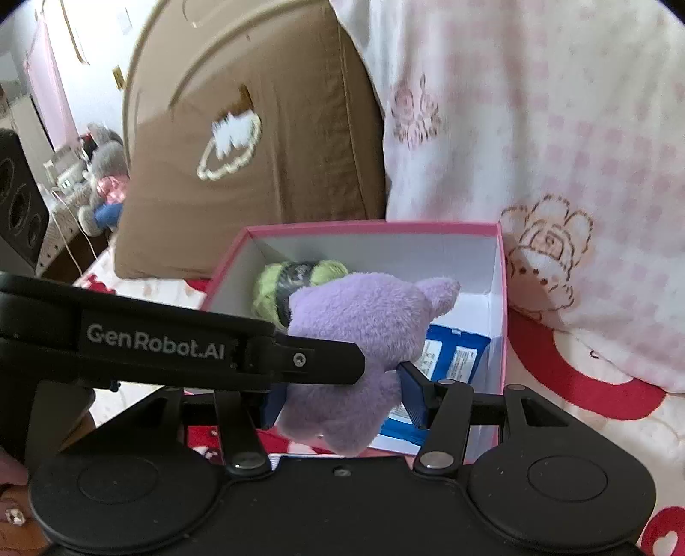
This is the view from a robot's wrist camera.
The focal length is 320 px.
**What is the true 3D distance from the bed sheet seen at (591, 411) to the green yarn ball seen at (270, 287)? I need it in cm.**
36.5 centimetres

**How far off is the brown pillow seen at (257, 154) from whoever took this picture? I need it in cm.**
35.7 centimetres

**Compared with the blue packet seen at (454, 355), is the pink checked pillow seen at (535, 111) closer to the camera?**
yes

